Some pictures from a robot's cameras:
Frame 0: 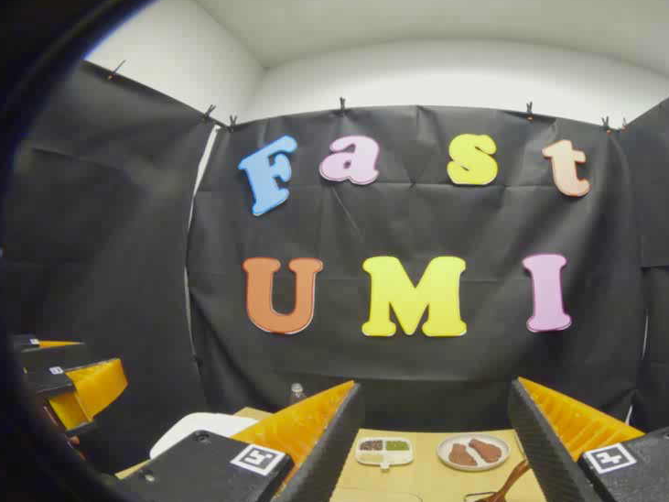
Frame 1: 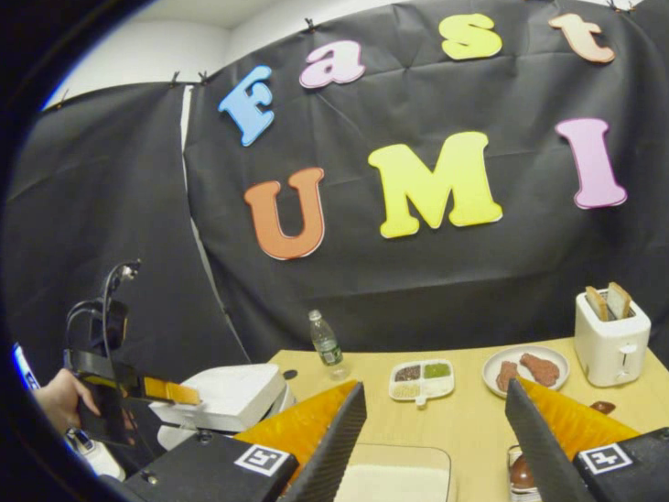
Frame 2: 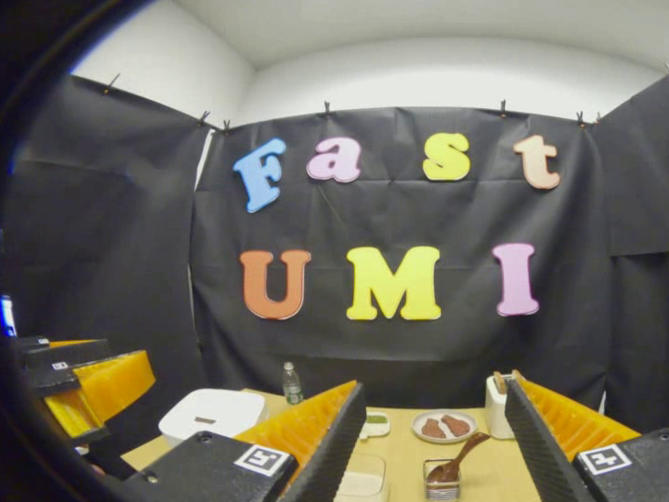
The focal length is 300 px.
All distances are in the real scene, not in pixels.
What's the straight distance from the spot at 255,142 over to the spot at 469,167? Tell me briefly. It's about 41.2 inches.
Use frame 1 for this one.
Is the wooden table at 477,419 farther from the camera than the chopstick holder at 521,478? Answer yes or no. yes
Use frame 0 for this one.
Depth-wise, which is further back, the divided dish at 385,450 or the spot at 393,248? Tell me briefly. The spot at 393,248 is the more distant one.
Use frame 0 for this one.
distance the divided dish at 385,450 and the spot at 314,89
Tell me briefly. Straight line: 76.5 inches.
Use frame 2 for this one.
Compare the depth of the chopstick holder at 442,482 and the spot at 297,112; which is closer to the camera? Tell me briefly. Should be the chopstick holder at 442,482.
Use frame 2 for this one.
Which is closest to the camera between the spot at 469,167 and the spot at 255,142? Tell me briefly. The spot at 469,167, by the look of it.
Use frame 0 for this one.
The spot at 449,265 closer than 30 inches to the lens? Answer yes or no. no
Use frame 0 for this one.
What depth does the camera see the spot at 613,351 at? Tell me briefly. It's roughly 25.8 inches from the lens.
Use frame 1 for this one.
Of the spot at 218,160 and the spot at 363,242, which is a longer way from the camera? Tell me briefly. The farther one is the spot at 218,160.
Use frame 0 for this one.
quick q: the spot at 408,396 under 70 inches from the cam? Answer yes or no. yes
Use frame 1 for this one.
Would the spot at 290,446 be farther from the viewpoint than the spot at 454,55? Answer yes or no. no
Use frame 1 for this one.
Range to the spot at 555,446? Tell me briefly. That's 2.1 inches.
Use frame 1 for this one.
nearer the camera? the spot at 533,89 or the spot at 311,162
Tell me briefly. Pretty sure it's the spot at 533,89.
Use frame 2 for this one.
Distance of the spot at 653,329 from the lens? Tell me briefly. 20.0 inches or so.
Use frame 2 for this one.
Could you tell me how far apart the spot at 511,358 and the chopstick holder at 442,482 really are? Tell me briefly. Estimated: 28.2 inches.
